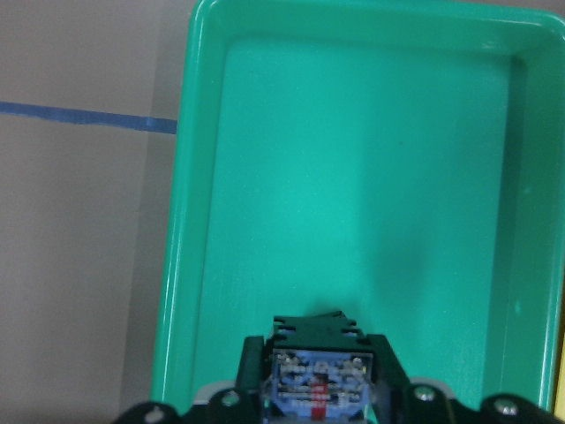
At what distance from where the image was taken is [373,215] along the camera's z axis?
28.4 centimetres

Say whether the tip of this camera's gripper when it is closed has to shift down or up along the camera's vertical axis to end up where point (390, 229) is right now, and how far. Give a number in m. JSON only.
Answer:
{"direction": "up", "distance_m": 0.046}

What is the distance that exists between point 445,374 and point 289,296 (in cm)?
11.9

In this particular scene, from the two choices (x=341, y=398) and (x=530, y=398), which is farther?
(x=530, y=398)

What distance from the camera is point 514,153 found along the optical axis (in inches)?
11.11

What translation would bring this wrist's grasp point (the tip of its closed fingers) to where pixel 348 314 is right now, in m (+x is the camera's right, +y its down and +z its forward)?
(0.032, 0.013, 0.123)

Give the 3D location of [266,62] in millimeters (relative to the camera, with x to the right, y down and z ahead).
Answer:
(-13, -105, 288)

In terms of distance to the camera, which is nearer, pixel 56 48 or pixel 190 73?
pixel 190 73

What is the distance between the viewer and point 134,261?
289 mm

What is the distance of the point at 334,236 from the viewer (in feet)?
0.931

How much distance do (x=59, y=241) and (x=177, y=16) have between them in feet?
0.592

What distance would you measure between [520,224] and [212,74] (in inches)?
9.11

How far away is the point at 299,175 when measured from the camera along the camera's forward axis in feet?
0.936

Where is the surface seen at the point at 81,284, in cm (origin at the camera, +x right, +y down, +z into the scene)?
(-14.3, 5.1, 29.0)

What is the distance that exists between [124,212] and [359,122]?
0.579 feet

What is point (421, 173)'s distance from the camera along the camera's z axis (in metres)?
0.284

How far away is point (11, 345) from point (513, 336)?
34.8cm

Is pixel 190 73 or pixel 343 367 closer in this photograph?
pixel 343 367

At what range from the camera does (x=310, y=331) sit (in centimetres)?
15.2

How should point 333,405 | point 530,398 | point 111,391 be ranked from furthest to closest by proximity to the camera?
point 111,391 > point 530,398 > point 333,405

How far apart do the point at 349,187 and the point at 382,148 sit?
1.40 inches

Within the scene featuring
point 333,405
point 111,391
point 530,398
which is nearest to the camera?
point 333,405

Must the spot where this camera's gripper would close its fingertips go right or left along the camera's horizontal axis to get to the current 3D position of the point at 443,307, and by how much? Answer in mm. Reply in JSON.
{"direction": "right", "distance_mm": 97}

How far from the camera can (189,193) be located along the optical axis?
26.5 cm

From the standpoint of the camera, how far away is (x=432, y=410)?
10.4cm

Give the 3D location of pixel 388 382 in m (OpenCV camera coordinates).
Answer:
(0.031, 0.051, 0.122)

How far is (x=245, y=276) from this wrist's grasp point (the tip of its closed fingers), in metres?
0.130
